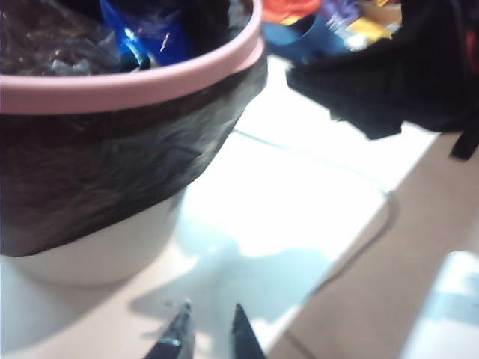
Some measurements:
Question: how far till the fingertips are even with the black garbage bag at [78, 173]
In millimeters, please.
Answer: 83 millimeters

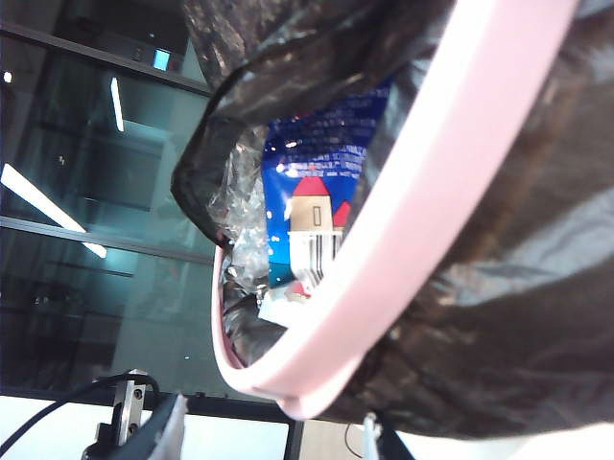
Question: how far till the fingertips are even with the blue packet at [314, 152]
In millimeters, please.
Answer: 75 millimeters

